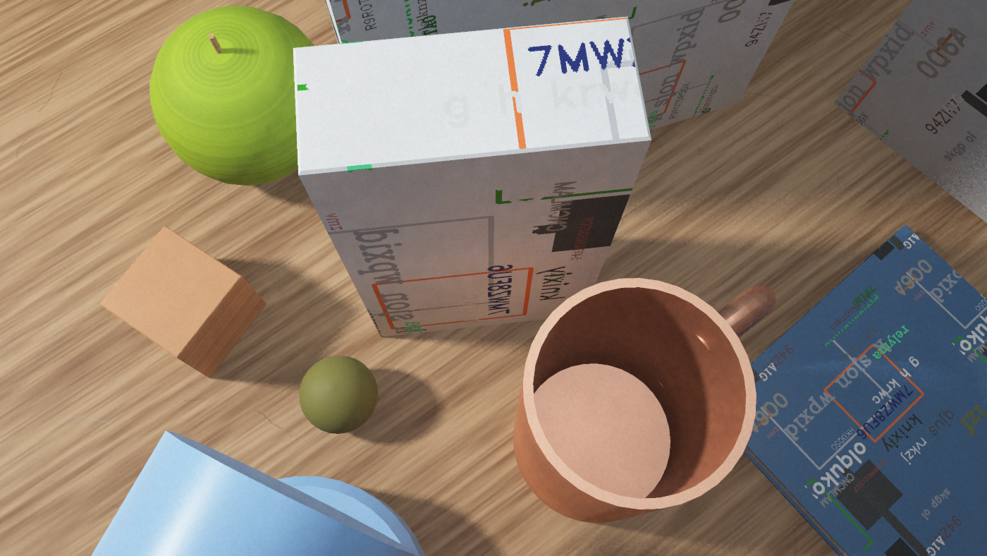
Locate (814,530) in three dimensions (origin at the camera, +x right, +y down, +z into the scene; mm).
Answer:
(132, 104, 343)

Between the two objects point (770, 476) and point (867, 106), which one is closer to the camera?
point (770, 476)

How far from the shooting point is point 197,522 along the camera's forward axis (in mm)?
189

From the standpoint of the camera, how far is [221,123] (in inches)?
13.06

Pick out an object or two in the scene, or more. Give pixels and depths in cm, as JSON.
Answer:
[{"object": "box", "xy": [471, 166], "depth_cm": 21.6}, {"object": "block", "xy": [185, 301], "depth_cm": 33.1}]

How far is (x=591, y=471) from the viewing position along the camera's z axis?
34.6cm

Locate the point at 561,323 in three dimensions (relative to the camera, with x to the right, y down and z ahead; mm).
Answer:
(22, 14, 264)

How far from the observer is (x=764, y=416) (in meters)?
0.35

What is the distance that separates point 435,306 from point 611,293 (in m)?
0.09

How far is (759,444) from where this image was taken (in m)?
0.34

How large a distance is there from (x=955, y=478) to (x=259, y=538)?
286 millimetres

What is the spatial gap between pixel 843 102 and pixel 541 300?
18.4cm

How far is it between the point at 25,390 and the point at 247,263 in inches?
4.25

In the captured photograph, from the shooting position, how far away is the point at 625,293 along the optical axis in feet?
0.86

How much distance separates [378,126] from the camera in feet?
0.70

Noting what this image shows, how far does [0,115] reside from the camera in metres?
0.40

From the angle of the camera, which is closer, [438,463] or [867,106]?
[438,463]
